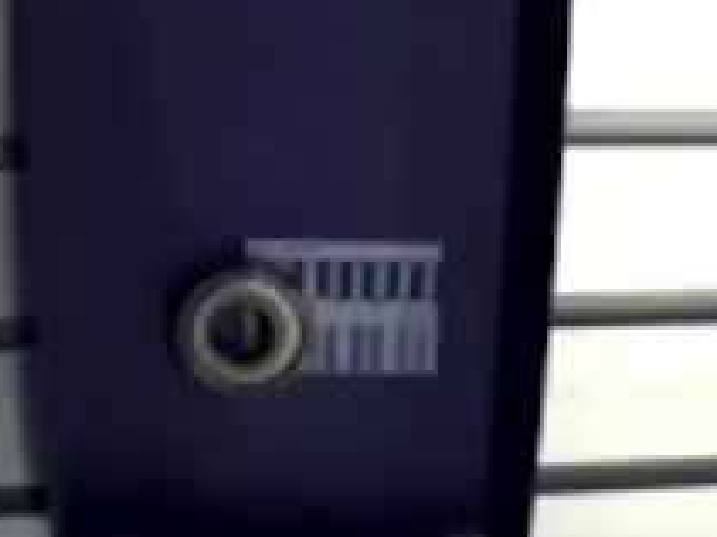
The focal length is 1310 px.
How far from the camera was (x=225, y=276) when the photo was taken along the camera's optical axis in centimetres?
32.6

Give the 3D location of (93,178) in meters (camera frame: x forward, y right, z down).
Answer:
(0.326, -0.067, -0.023)

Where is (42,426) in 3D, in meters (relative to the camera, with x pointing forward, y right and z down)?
(0.351, -0.087, 0.043)

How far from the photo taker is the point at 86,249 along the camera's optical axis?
0.331 m

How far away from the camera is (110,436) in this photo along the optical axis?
0.346 meters

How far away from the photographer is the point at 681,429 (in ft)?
1.175

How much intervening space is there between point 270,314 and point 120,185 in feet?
0.168

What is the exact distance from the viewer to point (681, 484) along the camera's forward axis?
0.367 metres

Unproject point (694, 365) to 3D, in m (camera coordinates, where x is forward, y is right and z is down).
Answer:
(0.353, 0.093, 0.026)

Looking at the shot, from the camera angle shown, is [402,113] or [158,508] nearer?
[402,113]

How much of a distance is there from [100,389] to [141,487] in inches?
1.20

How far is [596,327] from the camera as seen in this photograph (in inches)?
13.76

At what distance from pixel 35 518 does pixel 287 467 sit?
0.075m

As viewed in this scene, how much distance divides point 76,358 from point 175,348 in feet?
0.087

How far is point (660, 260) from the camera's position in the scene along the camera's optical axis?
1.128ft

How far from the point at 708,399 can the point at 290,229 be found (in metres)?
0.127

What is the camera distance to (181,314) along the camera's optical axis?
0.328 meters

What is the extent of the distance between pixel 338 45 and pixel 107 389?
109 mm

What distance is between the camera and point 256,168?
1.076 feet

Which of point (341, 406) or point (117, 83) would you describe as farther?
point (341, 406)

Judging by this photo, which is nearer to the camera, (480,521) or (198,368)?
(198,368)
